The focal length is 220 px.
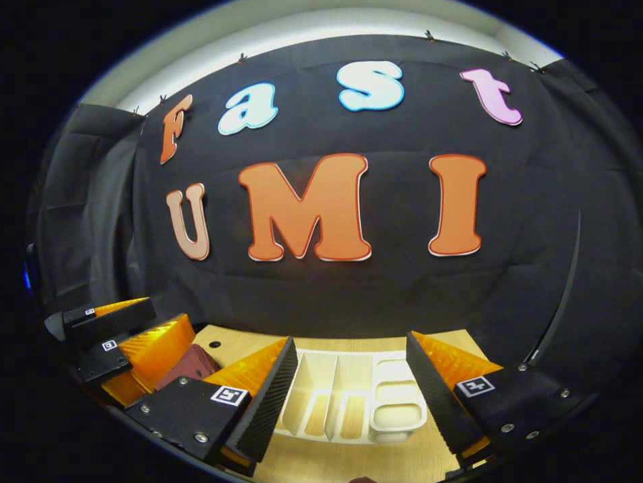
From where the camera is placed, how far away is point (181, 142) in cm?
59.1

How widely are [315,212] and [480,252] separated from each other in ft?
1.460

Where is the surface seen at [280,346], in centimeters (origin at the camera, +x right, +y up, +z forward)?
(-2.9, -8.1, 13.1)

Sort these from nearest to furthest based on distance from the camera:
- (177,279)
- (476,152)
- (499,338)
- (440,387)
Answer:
(440,387)
(476,152)
(499,338)
(177,279)

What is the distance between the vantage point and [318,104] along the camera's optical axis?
46.9cm

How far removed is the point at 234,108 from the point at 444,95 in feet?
2.064

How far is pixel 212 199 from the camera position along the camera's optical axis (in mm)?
592

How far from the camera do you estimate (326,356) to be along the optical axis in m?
0.396

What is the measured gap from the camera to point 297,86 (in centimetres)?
47.6

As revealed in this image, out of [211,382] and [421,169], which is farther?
[421,169]

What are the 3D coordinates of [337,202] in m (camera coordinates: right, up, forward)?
(0.037, 0.103, 0.496)

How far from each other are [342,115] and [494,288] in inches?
27.41

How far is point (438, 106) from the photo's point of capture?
0.390 meters

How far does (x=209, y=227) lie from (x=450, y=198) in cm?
68.1

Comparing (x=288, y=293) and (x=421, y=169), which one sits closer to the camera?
(x=421, y=169)

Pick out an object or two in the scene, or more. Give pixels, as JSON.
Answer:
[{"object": "schoolbag", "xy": [188, 367]}, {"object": "pale wooden counter", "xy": [340, 466]}]

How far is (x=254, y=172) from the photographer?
53.5 cm

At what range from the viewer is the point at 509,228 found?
0.416 metres
